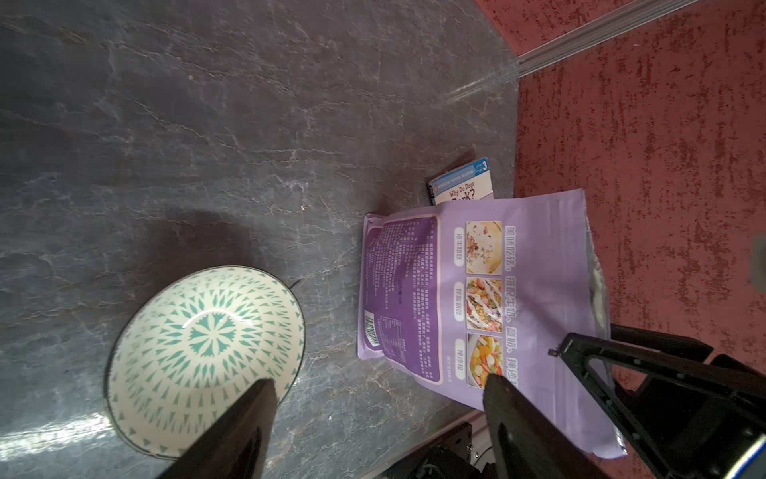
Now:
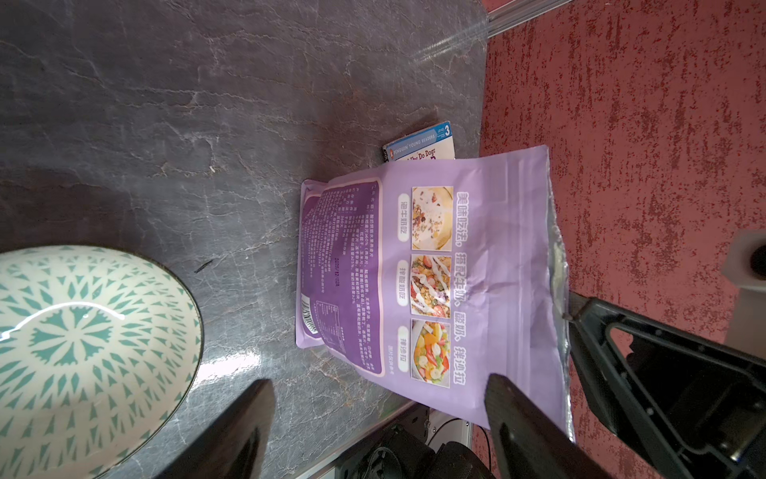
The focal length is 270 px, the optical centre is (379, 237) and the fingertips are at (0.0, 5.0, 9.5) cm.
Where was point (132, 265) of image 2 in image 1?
[262, 282]
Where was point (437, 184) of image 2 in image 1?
[487, 219]
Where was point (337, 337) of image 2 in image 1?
[399, 349]
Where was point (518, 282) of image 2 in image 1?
[562, 302]
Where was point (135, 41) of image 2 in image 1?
[259, 118]
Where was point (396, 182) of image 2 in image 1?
[452, 217]
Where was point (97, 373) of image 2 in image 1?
[225, 365]
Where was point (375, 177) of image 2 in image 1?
[433, 213]
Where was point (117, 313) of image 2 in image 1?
[239, 319]
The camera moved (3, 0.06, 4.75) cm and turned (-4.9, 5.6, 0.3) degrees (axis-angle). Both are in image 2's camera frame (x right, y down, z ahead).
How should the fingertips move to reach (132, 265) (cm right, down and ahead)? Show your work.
Same point in image 1: (262, 282)
Lens distortion: small
With the camera's turn undone = (262, 282) rotated by (4.9, -5.6, -0.3) degrees = (231, 261)
Shift in x = 231 - 132 = 99 px
Pixels from centre = 231 - 379 = -148 px
Depth = (focal length * move right - pixels from centre * move ahead) / shift = (270 * 3 - (-148) * 4.75) / 99 = (810 - (-703)) / 99 = 1513 / 99 = 15.3 cm
Right of the camera: about -14.1 cm
Down from the camera: about 1.4 cm
From the fingertips = (right, down, depth) - fingertips = (-14.1, 1.4, 15.3) - (0.0, 5.0, 9.5) = (-14.1, -3.6, 5.8) cm
Between the fingers? no
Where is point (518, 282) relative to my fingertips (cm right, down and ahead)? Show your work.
Same point in image 1: (562, 302)
Lens distortion: small
With the camera's turn undone = (562, 302) rotated by (4.9, -5.6, -0.3) degrees = (524, 274)
Shift in y = 274 - 282 = -8 px, too small to triangulate
Depth: about 15.7 cm
Right of the camera: about 8.1 cm
Down from the camera: about 2.4 cm
From the fingertips = (right, down, depth) - fingertips = (8.1, 2.4, 15.7) - (0.0, 5.0, 9.5) = (8.1, -2.6, 6.2) cm
Between the fingers? no
